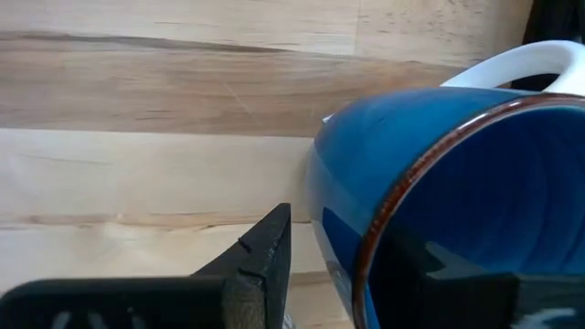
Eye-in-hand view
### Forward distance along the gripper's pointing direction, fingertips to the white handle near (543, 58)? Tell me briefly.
About 1.7 centimetres along the axis.

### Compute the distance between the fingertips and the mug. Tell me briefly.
7.7 centimetres in a straight line.

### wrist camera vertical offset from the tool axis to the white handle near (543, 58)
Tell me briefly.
Looks like 5.5 centimetres up.

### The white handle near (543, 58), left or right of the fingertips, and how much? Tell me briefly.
That's 7.8 centimetres right.

